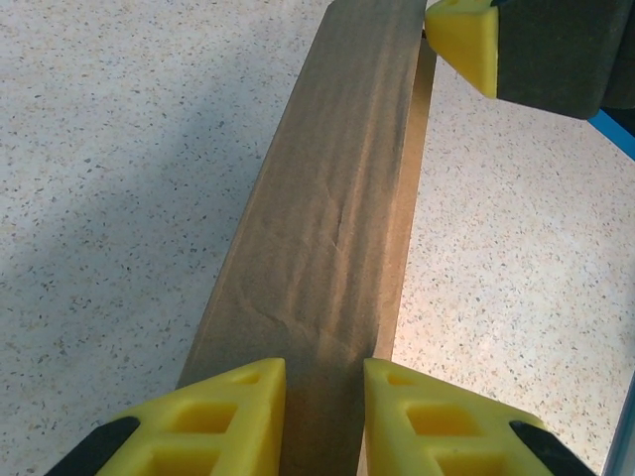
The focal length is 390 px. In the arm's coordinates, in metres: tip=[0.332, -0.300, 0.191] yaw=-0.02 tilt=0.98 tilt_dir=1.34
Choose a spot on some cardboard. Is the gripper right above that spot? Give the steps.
Cardboard: pixel (308, 293)
Where the gripper would land: (314, 382)
Offset right in the image ≈ -0.001 m
Offset up in the image ≈ 0.025 m
Image right, in the arm's axes = (cos(yaw), sin(yaw)) = (cos(-0.02), sin(-0.02)) = (1.000, -0.020)
Image up, in the arm's axes = (-sin(yaw), cos(yaw)) = (0.020, 1.000)
Move = offset right × image right + offset up × image up = -0.001 × (1.000, -0.020) + 0.025 × (0.020, 1.000) = (-0.001, 0.025) m
Target = tip + move = (0.332, -0.300) + (-0.001, 0.025) = (0.331, -0.275) m
Distance to move = √((-0.001)² + 0.025²) = 0.025 m
Lined up (within 0.02 m)? 0.025 ≥ 0.02, so no
